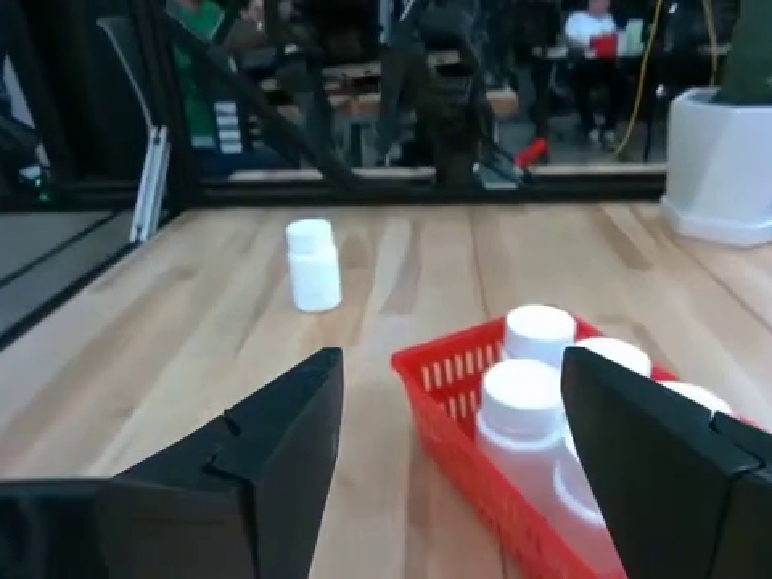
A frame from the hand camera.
Q1. As seen in the photo, which lies farther from the camera: the red basket @ column 441, row 367 or the bottle @ column 312, row 256?
A1. the bottle

Q2. Compute the real length of the bottle @ column 312, row 256. Roughly is fine. Write numbers in words.
A2. three inches

Q3. Measure the bottle @ column 312, row 256 to the red basket @ column 441, row 367, straight line. Roughly is fine. Write numbers in words.
A3. seven inches

